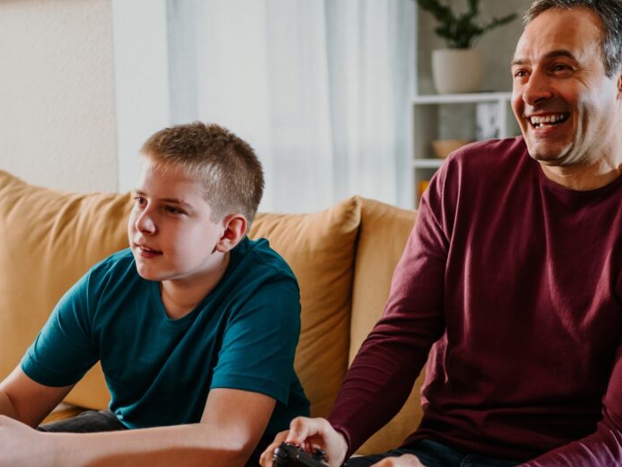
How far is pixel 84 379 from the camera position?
1906mm

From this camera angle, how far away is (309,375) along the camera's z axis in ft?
5.49

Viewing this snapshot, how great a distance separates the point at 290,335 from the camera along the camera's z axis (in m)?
1.39

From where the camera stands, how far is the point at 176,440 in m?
1.25

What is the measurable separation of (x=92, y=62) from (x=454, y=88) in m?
2.18

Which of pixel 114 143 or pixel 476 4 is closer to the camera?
pixel 114 143

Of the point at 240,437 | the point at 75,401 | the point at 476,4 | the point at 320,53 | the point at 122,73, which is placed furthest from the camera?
the point at 476,4

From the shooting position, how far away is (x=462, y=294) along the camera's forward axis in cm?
138

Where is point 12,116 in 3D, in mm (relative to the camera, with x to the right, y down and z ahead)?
(-952, -373, 2771)

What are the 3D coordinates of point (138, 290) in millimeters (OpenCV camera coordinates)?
(-299, 100, 1509)

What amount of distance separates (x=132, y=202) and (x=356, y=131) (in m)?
1.90

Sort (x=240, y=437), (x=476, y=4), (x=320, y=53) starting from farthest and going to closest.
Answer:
(x=476, y=4) → (x=320, y=53) → (x=240, y=437)

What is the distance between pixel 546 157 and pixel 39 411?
3.09ft

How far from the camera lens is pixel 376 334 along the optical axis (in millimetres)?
1433

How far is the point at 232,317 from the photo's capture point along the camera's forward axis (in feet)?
4.58

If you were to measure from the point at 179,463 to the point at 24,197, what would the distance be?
112 centimetres

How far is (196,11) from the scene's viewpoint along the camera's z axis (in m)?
2.94

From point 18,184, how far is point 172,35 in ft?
2.82

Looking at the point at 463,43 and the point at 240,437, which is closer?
the point at 240,437

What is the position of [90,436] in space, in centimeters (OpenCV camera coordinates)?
(-32, 29, 125)

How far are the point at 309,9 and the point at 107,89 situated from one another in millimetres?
1041

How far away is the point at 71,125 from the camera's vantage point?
2.66 meters
